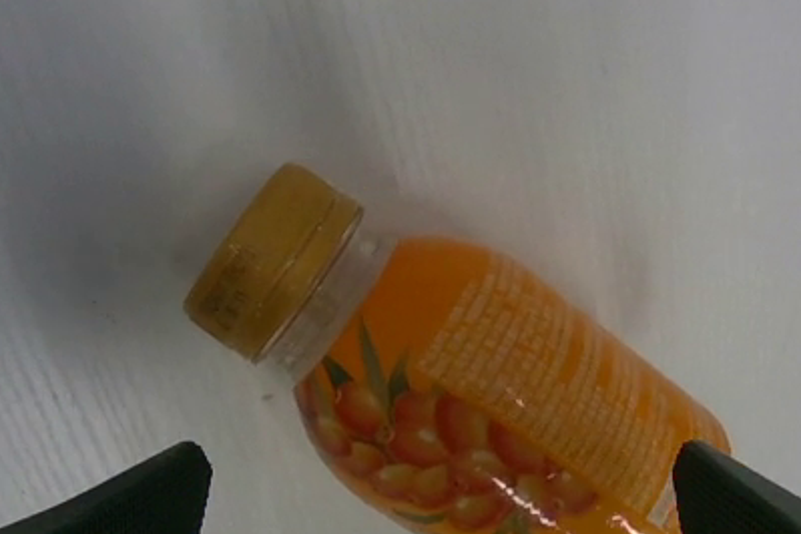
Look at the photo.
**For a person facing the camera, which one is on their left, the duller cap near (274,261) or the bottle near (500,458)?**
The bottle

**Which direction, right or left in the image, do you nudge the duller cap near (274,261) to move it farther from the shiny printed label near (561,388)?**
Left

